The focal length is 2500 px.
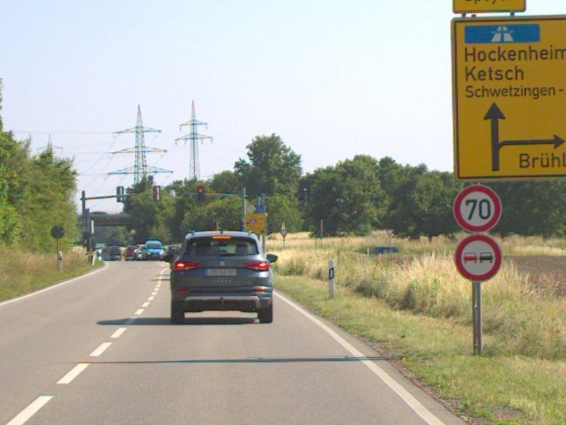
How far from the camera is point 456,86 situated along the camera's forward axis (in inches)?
1205

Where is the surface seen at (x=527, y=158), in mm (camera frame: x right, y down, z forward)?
(3009, -652, 30775)

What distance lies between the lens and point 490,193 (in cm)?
3081

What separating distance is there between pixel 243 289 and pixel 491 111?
11873 millimetres

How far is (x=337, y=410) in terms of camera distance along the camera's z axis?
68.4 feet

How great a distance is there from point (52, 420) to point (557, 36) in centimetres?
1269

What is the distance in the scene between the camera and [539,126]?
1210 inches

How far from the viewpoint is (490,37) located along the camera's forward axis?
30749 mm

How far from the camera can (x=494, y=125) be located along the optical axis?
3080 cm

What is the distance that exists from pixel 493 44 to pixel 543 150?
1435 mm

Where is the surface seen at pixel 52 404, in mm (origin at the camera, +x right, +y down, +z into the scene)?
(-1981, 1647, 21504)

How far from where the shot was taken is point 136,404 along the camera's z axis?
21.7m

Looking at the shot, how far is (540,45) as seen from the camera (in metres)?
30.7

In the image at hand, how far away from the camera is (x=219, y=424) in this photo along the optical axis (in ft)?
64.1

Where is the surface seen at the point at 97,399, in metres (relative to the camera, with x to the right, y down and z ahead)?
(-1.68, 1.67, 22.54)
